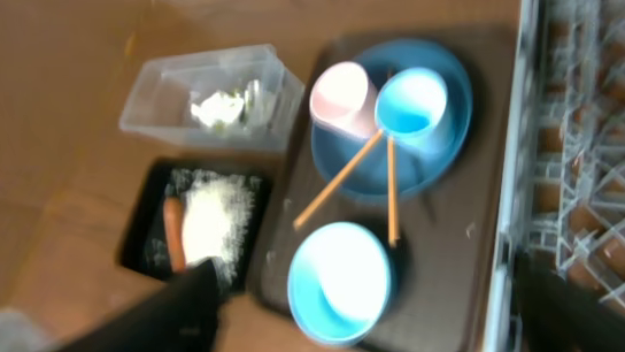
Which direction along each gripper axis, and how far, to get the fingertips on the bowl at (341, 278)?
left: 2.3 cm, down: 25.0 cm, forward: 26.6 cm
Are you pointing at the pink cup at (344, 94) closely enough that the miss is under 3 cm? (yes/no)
no
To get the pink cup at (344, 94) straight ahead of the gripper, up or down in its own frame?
down
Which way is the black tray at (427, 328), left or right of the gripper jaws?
right
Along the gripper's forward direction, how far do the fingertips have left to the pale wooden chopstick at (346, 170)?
about 31.1 cm
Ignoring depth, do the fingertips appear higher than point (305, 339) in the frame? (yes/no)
yes
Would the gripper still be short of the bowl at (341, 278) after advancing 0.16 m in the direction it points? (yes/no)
yes
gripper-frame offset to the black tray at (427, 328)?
right: 6.9 cm, down: 25.1 cm, forward: 19.8 cm
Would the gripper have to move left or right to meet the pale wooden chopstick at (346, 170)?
left
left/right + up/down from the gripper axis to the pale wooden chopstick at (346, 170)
left: 1.7 cm, down: 13.0 cm
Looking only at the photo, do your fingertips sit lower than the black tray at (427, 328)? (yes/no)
no
